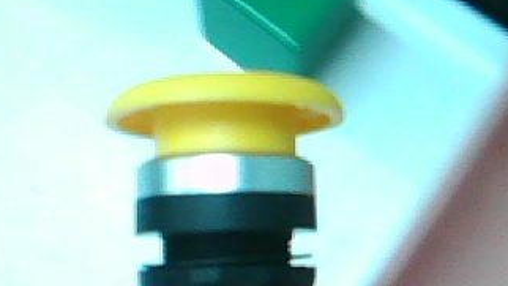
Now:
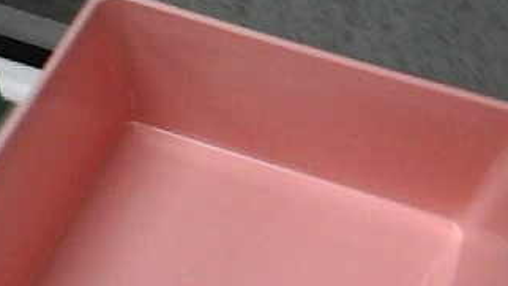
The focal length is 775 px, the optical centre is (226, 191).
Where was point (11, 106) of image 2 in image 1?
[365, 24]
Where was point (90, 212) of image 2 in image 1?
[445, 220]
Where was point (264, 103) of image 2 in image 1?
out of view
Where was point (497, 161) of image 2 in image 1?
out of view
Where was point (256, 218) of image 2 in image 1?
out of view
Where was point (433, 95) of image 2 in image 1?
out of view
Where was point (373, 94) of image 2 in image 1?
out of view
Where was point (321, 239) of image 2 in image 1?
out of view
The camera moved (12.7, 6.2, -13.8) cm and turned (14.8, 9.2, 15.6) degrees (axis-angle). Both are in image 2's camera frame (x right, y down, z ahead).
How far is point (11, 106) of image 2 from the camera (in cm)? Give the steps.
In image 1: (365, 24)
Lens distortion: small
Without the rotation = (365, 24) rotated by (-14.8, -9.2, -15.6) degrees = (217, 212)
Disparity in x = 217 − 11 = 206 px
Pixels from centre = 217 − 226 = -9 px
Depth = (focal length × move right − pixels from centre × move ahead) / disparity = (775 × 12.7 − (-9) × (-13.8)) / 206 = (9842.5 − 124.2) / 206 = 9718.3 / 206 = 47.2 cm
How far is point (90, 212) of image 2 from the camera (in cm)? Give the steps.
In image 1: (445, 220)
Lens distortion: small
Without the rotation = (445, 220) rotated by (-14.8, -9.2, -15.6) degrees = (348, 376)
Disparity in x = 348 − 90 = 258 px
Pixels from centre = 348 − 226 = 122 px
Depth = (focal length × move right − pixels from centre × move ahead) / disparity = (775 × 12.7 − 122 × (-13.8)) / 258 = (9842.5 − (-1683.6)) / 258 = 11526.1 / 258 = 44.7 cm
